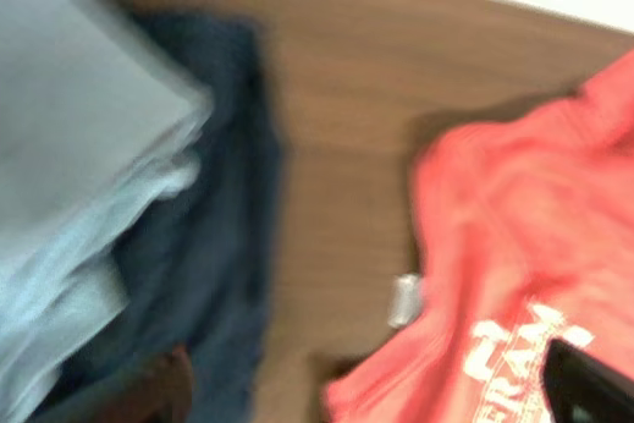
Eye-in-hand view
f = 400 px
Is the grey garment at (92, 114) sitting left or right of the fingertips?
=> left
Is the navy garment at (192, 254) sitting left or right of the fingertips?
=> left
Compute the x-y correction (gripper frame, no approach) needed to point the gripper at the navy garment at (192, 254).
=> left 8.9 cm; down 3.2 cm
